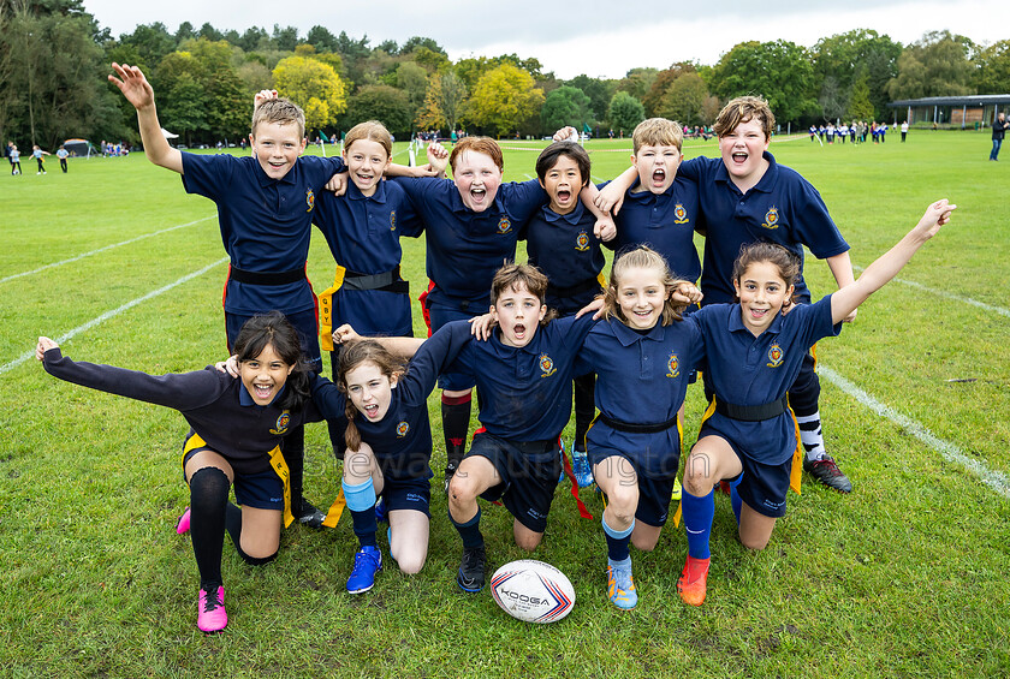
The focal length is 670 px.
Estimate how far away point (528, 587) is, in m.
2.840
